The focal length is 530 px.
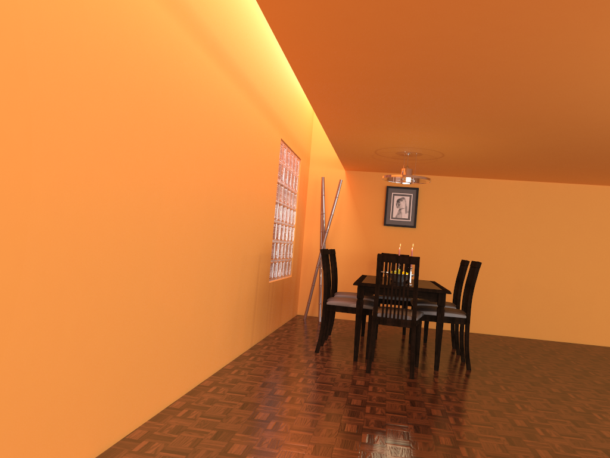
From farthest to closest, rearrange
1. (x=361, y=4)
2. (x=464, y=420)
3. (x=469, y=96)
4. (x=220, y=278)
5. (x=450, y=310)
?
1. (x=450, y=310)
2. (x=220, y=278)
3. (x=469, y=96)
4. (x=464, y=420)
5. (x=361, y=4)

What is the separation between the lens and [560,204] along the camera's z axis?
5753 millimetres

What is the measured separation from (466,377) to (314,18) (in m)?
2.63

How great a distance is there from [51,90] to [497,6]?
1.50 meters

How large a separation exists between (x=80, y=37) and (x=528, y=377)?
356cm

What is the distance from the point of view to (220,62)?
288 centimetres

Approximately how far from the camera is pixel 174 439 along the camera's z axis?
83.6 inches

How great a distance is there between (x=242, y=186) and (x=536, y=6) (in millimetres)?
2105

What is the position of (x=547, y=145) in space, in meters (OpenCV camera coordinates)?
(1.83, -0.63, 3.98)

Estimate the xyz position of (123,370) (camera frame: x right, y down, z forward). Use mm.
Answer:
(-705, 547, 2052)

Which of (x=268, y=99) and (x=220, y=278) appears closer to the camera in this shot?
(x=220, y=278)

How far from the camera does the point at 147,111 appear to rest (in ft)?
6.84

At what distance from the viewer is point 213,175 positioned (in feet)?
9.54

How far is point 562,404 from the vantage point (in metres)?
3.15

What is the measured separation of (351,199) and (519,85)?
11.4 ft

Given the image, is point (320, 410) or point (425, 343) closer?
point (320, 410)

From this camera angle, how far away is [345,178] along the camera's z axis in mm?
6126

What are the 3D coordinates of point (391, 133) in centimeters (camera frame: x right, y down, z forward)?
(65, -73, 401)

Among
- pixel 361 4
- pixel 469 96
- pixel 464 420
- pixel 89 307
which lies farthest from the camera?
pixel 469 96

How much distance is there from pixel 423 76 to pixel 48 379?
6.97ft

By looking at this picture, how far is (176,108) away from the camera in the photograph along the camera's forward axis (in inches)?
92.8

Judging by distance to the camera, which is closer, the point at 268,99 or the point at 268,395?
the point at 268,395

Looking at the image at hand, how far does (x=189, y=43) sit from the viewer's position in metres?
2.45
